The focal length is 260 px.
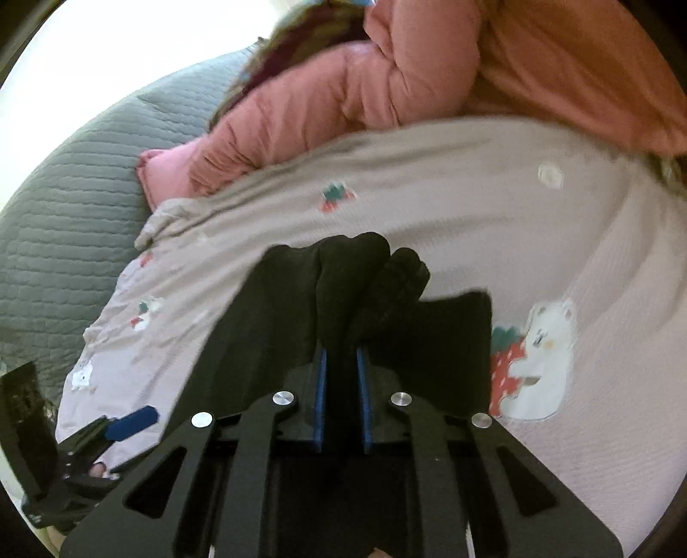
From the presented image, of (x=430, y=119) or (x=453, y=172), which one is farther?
(x=430, y=119)

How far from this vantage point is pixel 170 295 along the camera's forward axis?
399 mm

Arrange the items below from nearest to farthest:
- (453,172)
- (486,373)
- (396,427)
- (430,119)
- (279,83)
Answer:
(396,427) < (486,373) < (453,172) < (430,119) < (279,83)

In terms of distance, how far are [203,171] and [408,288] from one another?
0.557 metres

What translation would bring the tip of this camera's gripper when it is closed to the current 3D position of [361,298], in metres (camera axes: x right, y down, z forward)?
(0.010, -0.028, 0.011)

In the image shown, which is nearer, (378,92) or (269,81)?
(378,92)

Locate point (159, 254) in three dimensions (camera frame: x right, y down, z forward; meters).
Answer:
(-0.472, -0.072, 0.564)

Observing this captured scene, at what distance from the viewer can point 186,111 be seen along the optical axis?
0.803m

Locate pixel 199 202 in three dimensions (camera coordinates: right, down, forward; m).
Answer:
(-0.356, -0.200, 0.571)

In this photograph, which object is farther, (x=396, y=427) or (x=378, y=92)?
(x=378, y=92)

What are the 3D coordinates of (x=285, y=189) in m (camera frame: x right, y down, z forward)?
(-0.098, -0.162, 0.433)

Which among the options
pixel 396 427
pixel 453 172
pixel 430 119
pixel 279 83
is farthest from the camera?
pixel 279 83

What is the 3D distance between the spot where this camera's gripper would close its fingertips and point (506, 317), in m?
0.126

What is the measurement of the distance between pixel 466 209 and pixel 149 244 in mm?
811

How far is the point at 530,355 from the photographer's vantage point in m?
0.140

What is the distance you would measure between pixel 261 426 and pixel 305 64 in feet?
1.829

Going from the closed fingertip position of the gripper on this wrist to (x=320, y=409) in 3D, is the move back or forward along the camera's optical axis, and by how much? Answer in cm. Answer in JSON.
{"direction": "back", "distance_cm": 5.4}

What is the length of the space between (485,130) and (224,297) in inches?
16.56

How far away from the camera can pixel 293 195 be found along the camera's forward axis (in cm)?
40.0

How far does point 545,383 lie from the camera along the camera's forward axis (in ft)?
0.407

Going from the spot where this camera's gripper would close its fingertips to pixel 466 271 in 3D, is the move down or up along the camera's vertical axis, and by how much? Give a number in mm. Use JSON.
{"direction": "up", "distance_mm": 45}

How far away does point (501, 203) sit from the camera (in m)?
0.223

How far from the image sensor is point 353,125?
390mm

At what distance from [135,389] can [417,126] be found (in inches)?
22.43

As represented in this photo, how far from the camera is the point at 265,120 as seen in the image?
414 millimetres

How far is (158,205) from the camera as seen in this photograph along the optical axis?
656mm

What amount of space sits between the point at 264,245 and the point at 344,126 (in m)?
0.251
